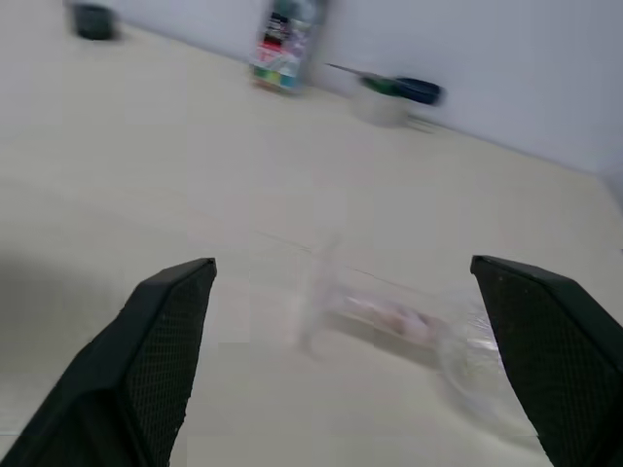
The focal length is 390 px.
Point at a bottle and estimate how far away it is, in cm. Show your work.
Location: (288, 29)
Endpoints: (260, 33), (309, 48)
Size in pixels = √((309 − 260)² + (48 − 33)²) = 51 px
Physical size ≈ 7.4 cm
Depth = focal length × physical size ÷ size in pixels = 390 × 7.4 ÷ 51 = 56.6 cm
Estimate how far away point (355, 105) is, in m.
0.562
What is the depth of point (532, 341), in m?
0.076
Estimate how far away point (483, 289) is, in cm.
9.6
